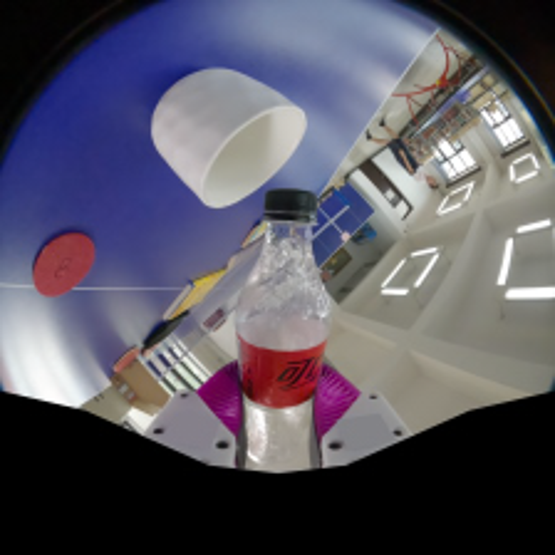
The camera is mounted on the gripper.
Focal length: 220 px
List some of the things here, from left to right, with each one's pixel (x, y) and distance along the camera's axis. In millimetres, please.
- red round coaster: [125, 360], 618 mm
- yellow object: [201, 286], 747 mm
- white cup: [224, 135], 96 mm

